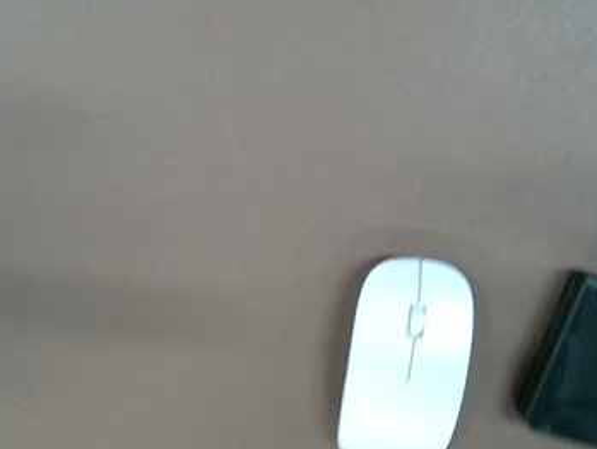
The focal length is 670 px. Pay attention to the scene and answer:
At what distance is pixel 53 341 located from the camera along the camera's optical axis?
330 mm

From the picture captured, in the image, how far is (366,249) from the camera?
0.32 meters

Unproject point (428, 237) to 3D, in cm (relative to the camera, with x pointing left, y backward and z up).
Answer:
(-6.2, -32.1, -0.6)

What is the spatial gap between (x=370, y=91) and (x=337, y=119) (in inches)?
0.74

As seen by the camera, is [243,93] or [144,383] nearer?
[243,93]

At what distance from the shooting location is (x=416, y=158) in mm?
313

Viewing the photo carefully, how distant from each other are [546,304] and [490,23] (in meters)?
0.14

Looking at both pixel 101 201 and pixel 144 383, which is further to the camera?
pixel 144 383

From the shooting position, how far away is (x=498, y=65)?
305mm

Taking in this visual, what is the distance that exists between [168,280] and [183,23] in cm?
12.0

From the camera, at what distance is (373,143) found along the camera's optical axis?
12.25 inches

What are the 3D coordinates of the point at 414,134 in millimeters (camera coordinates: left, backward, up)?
(-53, -311, 41)

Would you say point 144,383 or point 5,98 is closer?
point 5,98

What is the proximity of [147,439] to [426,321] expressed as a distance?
15.9 centimetres

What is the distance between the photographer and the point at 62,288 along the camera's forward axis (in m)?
0.32

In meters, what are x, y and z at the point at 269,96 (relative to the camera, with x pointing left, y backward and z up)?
(0.014, -0.306, 0.058)

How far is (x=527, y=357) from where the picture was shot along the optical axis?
0.34 meters

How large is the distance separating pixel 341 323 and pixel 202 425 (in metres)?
0.09

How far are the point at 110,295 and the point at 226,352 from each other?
65mm

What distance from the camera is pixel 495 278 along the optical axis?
326 mm

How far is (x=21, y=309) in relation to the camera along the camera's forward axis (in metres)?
0.33
